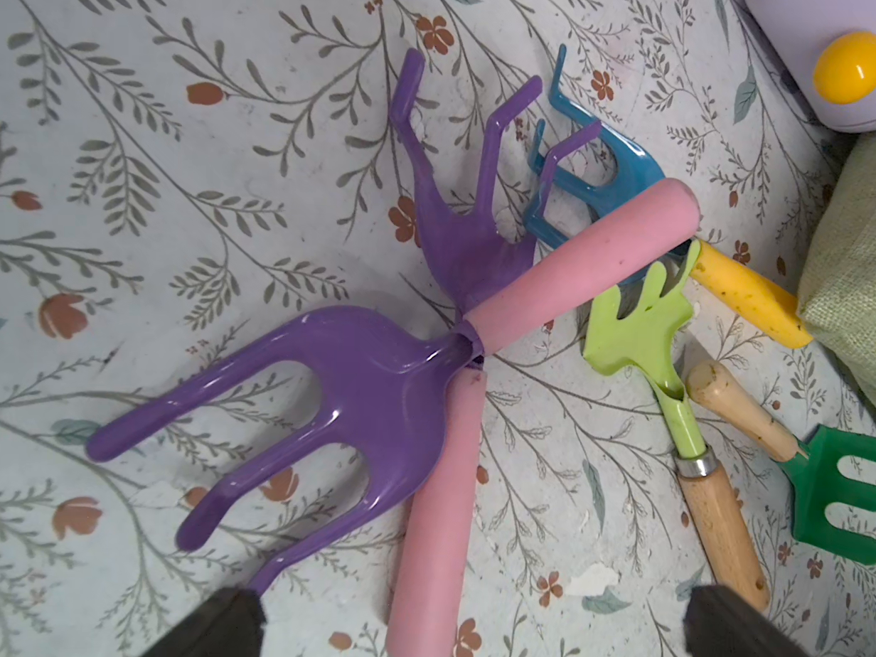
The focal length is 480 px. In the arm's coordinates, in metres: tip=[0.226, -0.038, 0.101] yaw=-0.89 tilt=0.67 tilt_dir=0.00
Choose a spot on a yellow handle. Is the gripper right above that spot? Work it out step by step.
Yellow handle: pixel (758, 299)
Where the gripper would land: (383, 505)
Gap right in the image ≈ 0.200 m
Gap up in the image ≈ 0.076 m
Image right, in the arm's axes = (cos(yaw), sin(yaw)) = (cos(-0.89), sin(-0.89)) = (0.629, -0.777)
Image up, in the arm's axes = (-sin(yaw), cos(yaw)) = (0.777, 0.629)
Move = gap right · image right + gap up · image up = 0.200 · (0.629, -0.777) + 0.076 · (0.777, 0.629) = (0.185, -0.108) m
New position = tip + move = (0.226, -0.038) + (0.185, -0.108) = (0.411, -0.146) m
Distance to move = √(0.185² + (-0.108)²) = 0.214 m
Lined up (within 0.02 m)? 0.214 ≥ 0.02, so no
